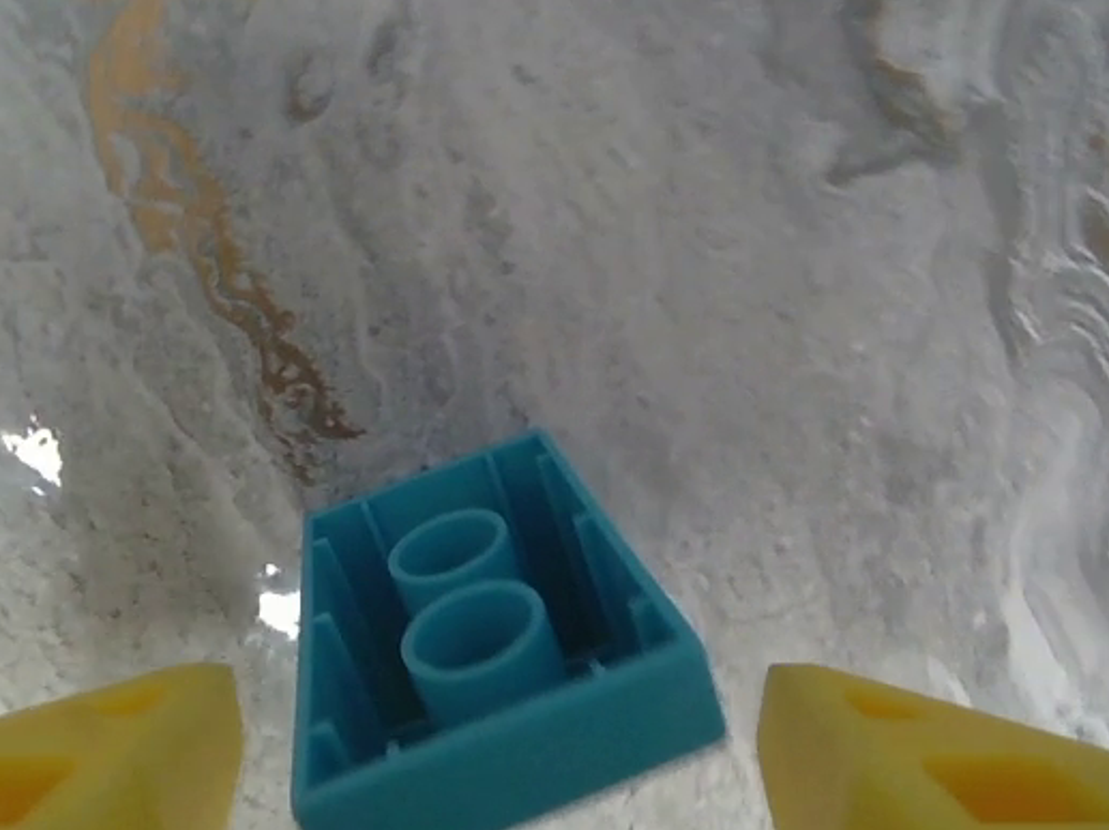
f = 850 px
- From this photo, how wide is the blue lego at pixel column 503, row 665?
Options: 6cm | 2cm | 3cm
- 3cm
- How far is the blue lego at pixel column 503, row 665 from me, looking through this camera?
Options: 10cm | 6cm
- 6cm
